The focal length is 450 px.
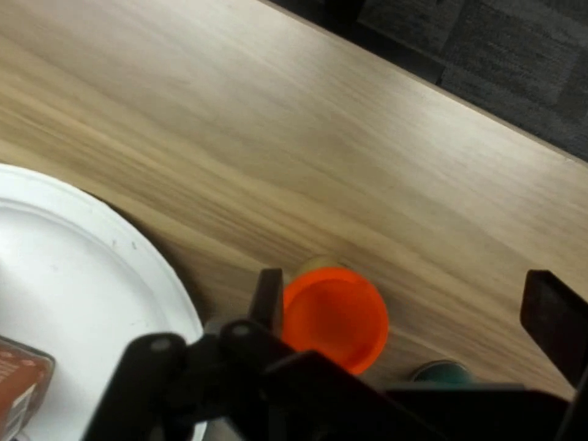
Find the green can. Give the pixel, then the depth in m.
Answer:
(443, 373), 0.243 m

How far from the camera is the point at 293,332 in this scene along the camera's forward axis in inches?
7.72

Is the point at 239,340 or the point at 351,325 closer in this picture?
the point at 239,340

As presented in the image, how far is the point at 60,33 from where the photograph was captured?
9.11 inches

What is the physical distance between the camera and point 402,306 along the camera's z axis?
250mm

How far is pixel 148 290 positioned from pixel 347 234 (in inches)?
4.23

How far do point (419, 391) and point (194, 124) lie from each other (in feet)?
0.604

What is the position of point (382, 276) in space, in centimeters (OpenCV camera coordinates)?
(4.9, 3.1, 24.8)

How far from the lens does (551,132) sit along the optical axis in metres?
1.310

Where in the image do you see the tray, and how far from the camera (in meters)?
[94, 294], 0.249 meters

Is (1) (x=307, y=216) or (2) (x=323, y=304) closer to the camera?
(2) (x=323, y=304)

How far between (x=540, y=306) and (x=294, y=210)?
0.435ft

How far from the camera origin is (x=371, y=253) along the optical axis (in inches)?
9.67

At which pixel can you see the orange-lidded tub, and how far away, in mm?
(335,320), 197 mm

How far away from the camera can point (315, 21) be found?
1.237 metres

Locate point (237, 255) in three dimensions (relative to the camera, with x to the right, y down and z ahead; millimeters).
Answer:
(-31, 19, 247)

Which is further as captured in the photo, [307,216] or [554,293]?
[307,216]

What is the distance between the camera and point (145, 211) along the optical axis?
0.244 meters

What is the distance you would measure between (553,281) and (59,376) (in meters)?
0.253

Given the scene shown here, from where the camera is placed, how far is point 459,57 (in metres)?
1.275
